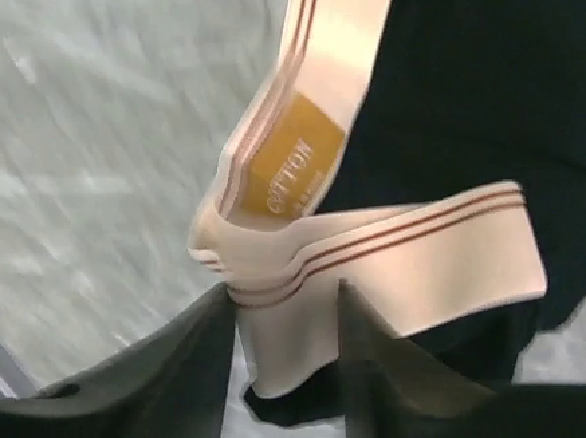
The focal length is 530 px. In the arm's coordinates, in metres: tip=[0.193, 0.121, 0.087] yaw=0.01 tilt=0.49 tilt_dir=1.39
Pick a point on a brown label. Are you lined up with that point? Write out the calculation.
Brown label: at (287, 170)
Spot straight below the gripper: (283, 291)
Error right in the picture ≈ 0.003 m
Error up in the picture ≈ 0.029 m
Picture right, in the arm's axes = (cos(yaw), sin(yaw)) = (cos(0.01), sin(0.01)) = (1.000, 0.010)
Picture up, in the arm's axes = (-sin(yaw), cos(yaw)) = (-0.010, 1.000)
Move = error right × picture right + error up × picture up = 0.003 × (1.000, 0.010) + 0.029 × (-0.010, 1.000) = (0.003, 0.029) m
New position = tip + move = (0.193, 0.121) + (0.003, 0.029) = (0.196, 0.150) m
Length of the move = √(0.003² + 0.029²) = 0.029 m
Lined up (within 0.02 m)? 0.029 ≥ 0.02, so no
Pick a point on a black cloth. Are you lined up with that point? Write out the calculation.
Black cloth: at (550, 60)
Spot straight below the gripper: (283, 291)
Error right in the picture ≈ 0.103 m
Error up in the picture ≈ 0.056 m
Picture right, in the arm's axes = (cos(yaw), sin(yaw)) = (cos(0.01), sin(0.01)) = (1.000, 0.010)
Picture up, in the arm's axes = (-sin(yaw), cos(yaw)) = (-0.010, 1.000)
Move = error right × picture right + error up × picture up = 0.103 × (1.000, 0.010) + 0.056 × (-0.010, 1.000) = (0.102, 0.057) m
New position = tip + move = (0.193, 0.121) + (0.102, 0.057) = (0.295, 0.178) m
Length of the move = √(0.102² + 0.057²) = 0.117 m
Lined up (within 0.02 m)? 0.117 ≥ 0.02, so no
